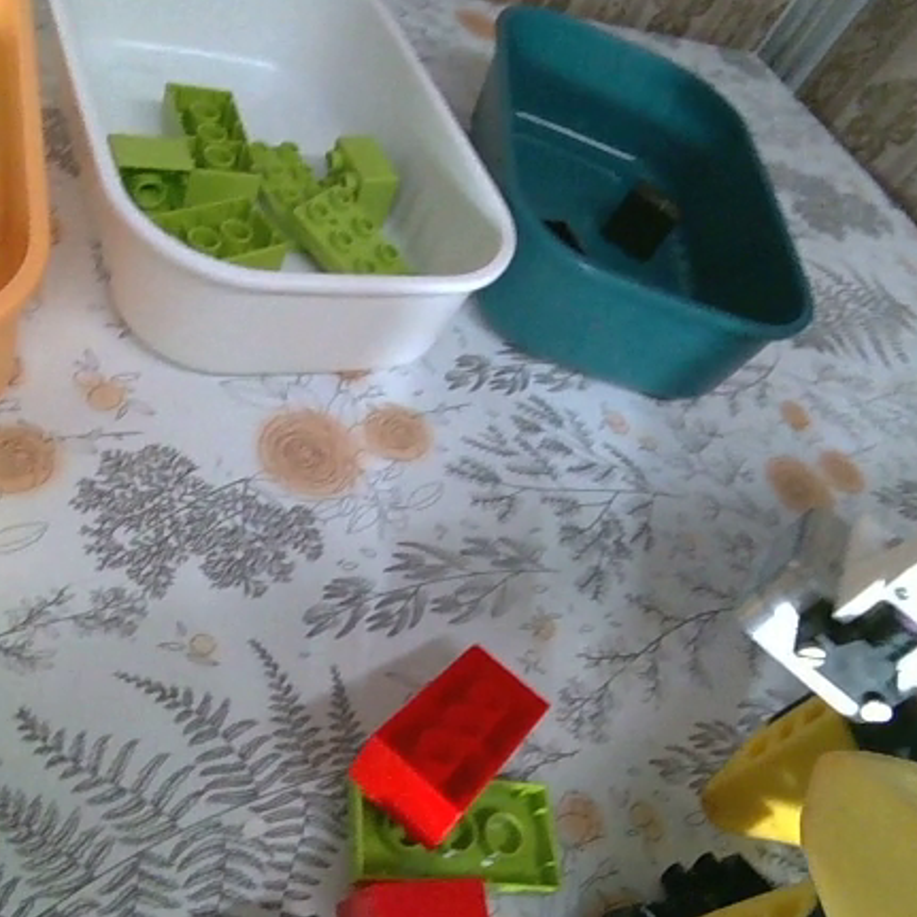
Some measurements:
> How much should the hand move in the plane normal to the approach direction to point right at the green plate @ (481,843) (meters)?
right 0.030 meters and down 0.129 meters
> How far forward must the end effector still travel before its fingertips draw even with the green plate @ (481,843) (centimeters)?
10.9 centimeters
